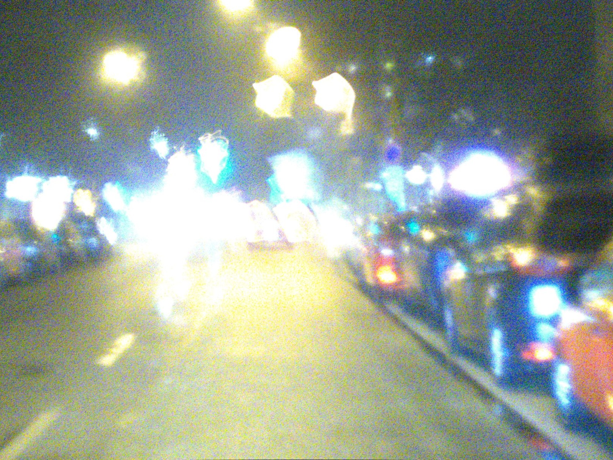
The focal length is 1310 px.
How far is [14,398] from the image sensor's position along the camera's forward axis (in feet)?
34.5

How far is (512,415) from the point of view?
10.3m

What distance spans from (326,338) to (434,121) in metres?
18.1

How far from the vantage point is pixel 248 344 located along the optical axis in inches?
592

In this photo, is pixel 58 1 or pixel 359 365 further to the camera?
pixel 58 1

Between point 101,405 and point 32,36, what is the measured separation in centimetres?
3279

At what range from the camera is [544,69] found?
1402 inches

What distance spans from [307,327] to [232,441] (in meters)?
8.32

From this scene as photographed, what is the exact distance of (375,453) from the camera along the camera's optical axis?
27.2 feet

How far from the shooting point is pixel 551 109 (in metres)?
36.1

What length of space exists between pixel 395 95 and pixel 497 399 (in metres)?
23.2

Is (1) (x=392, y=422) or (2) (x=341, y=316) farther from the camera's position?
(2) (x=341, y=316)

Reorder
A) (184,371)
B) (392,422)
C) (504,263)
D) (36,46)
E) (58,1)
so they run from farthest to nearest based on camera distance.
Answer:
(36,46) → (58,1) → (184,371) → (504,263) → (392,422)

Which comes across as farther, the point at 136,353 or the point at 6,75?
the point at 6,75

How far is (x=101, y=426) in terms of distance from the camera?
927cm

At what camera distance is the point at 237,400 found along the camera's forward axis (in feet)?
34.8

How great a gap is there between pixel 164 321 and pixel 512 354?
7626 mm

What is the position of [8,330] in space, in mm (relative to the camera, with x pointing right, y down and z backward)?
(-3604, 1208, -15835)

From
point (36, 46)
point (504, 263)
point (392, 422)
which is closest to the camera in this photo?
point (392, 422)

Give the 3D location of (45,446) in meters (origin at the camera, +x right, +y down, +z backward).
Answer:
(-1.68, 1.38, -8.45)

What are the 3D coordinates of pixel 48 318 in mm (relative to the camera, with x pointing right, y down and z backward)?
(-3534, 1197, -17920)

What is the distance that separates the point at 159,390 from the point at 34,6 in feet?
95.3

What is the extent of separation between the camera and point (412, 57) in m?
32.9
